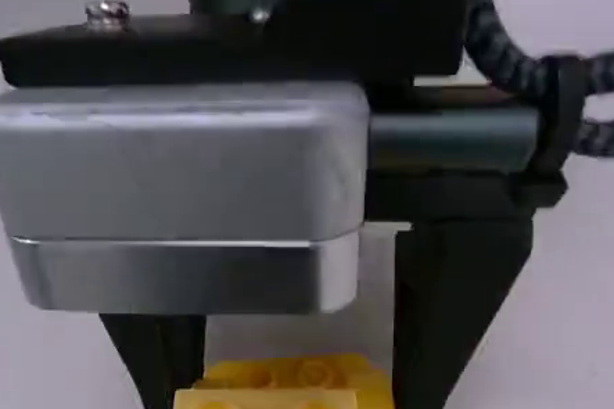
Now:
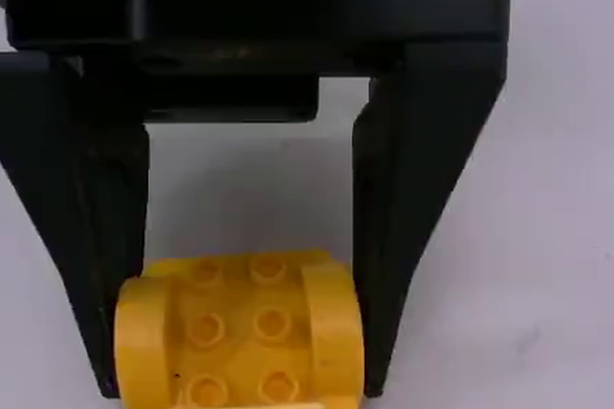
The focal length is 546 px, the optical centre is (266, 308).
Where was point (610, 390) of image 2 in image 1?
out of view
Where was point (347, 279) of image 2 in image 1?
moved
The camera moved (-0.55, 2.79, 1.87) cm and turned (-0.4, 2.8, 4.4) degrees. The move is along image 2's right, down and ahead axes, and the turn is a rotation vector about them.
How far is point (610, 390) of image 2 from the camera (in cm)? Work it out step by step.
Match in image 1: out of view, so can't triangulate
Depth ≈ 14.4 cm
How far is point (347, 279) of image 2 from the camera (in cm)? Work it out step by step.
Match in image 1: it moved, so can't triangulate
Depth ≈ 12.4 cm
